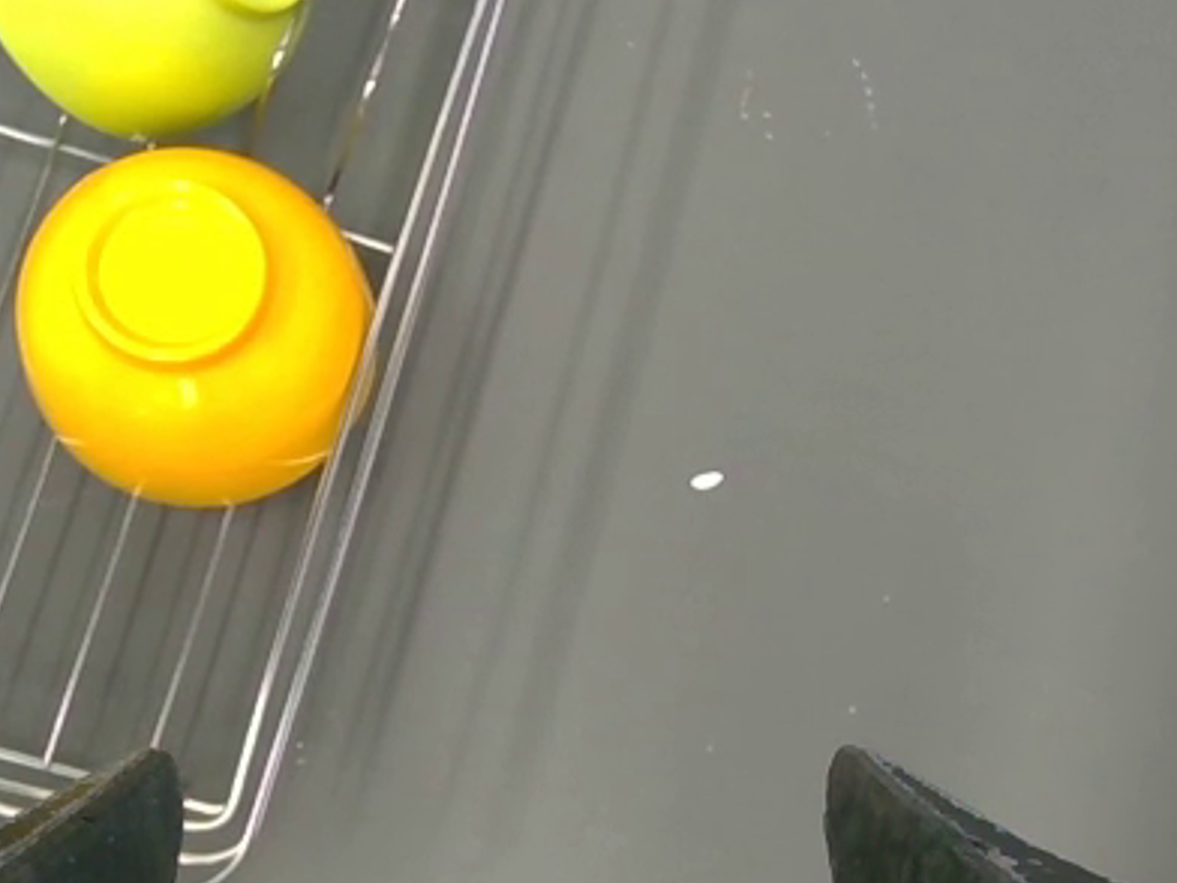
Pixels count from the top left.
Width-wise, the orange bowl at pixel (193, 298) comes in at 10 centimeters.
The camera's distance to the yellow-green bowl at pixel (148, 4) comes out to 32 centimeters.
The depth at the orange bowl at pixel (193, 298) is 33 centimeters.
